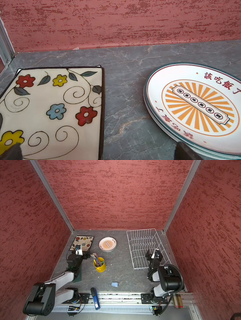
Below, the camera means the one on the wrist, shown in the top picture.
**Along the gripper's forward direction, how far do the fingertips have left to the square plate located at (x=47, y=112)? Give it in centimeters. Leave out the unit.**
16

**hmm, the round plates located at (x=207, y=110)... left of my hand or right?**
right

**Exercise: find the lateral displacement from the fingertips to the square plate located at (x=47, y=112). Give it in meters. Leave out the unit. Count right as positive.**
-0.09

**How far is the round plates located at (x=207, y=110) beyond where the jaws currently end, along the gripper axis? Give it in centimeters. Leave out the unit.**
15

